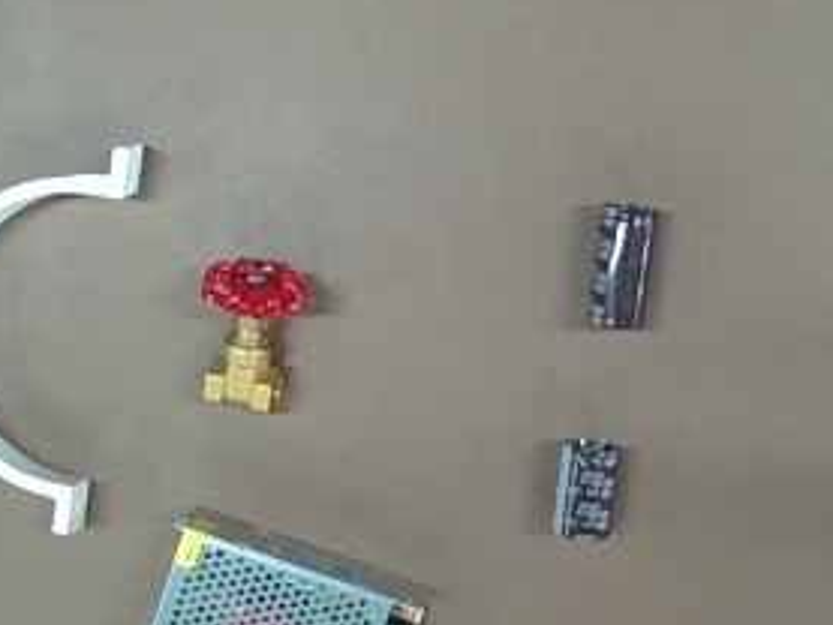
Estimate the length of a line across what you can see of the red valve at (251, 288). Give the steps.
True size ≈ 5.0 cm
Edge pixels: (199, 288), (305, 288)
Apparent size = 305 - 199 = 106 px
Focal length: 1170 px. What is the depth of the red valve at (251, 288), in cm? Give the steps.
Depth = focal length × true size / apparent size = 1170 × 5.0 / 106 = 55.2 cm
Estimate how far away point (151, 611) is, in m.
0.61
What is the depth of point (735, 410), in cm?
61.1
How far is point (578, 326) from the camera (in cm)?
60.6
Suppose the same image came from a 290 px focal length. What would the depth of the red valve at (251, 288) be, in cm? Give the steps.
Depth = focal length × true size / apparent size = 290 × 5.0 / 106 = 13.7 cm
